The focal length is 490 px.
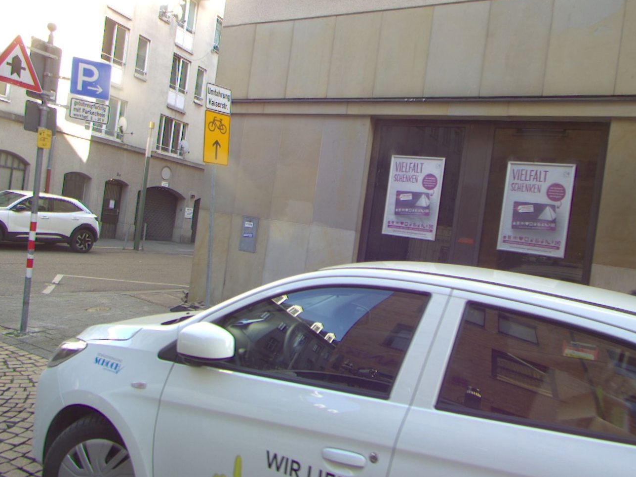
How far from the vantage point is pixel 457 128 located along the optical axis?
5.10m

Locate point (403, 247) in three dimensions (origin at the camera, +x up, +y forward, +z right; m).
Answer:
(-0.09, 5.37, 0.95)

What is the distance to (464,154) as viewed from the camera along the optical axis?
506cm

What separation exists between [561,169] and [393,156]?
5.69 ft

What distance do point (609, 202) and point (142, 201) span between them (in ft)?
53.0

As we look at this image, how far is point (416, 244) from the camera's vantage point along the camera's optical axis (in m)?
5.35

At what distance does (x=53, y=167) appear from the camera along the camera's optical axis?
17068 millimetres

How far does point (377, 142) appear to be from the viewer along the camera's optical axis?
18.4 feet

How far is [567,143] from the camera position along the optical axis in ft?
15.1

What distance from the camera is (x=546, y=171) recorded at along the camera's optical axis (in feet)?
15.4

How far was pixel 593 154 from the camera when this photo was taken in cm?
445

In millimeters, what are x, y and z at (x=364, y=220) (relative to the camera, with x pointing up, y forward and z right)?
(198, 5632, 548)

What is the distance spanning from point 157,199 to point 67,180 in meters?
4.50

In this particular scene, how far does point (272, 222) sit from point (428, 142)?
6.93ft

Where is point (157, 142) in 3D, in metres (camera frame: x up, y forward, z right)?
(3.90, 20.91, -6.76)

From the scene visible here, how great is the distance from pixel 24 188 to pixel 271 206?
45.2 ft

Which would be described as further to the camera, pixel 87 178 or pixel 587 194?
pixel 87 178

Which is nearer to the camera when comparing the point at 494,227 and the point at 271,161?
the point at 494,227

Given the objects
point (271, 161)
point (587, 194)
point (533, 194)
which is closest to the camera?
point (587, 194)

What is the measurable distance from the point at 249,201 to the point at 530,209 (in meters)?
3.40

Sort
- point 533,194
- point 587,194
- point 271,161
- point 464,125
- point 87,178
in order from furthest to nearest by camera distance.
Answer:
1. point 87,178
2. point 271,161
3. point 464,125
4. point 533,194
5. point 587,194

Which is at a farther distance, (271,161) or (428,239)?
(271,161)

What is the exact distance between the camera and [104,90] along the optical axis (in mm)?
5763
